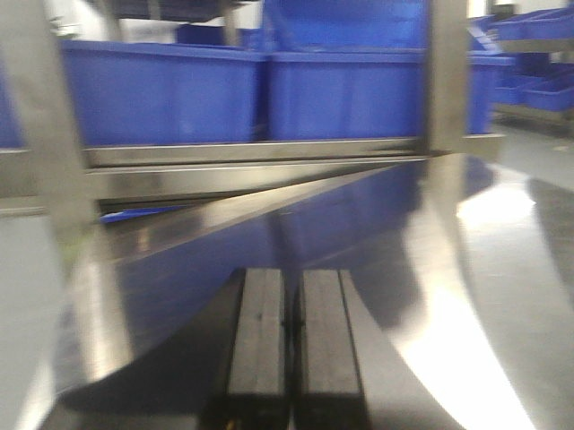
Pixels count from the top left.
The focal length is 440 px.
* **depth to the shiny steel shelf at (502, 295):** 0.39m.
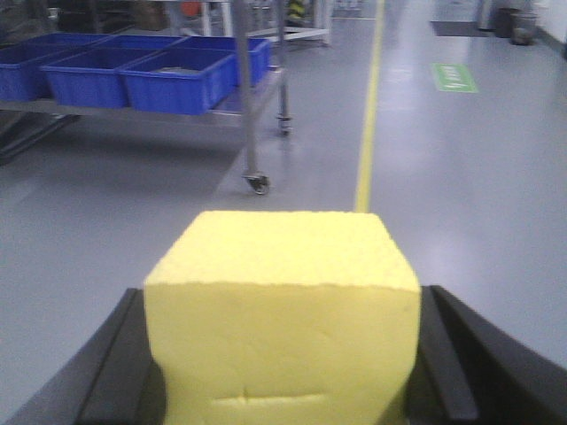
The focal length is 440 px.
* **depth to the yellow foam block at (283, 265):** 0.09m.
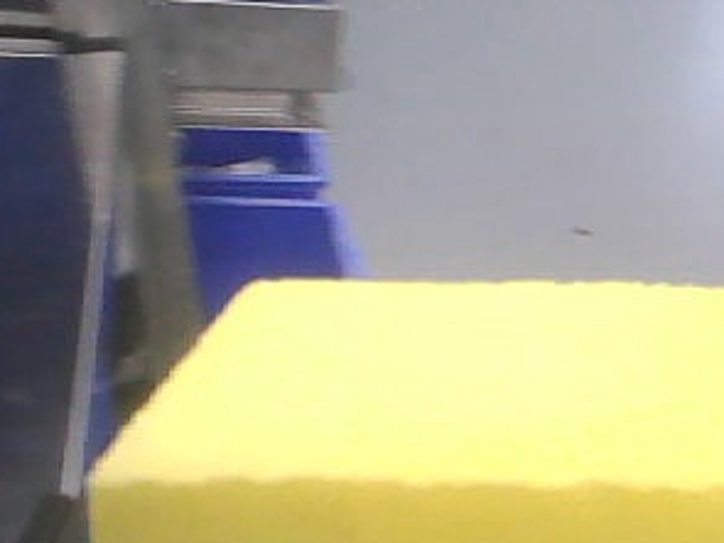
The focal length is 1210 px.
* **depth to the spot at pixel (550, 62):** 2.61m.
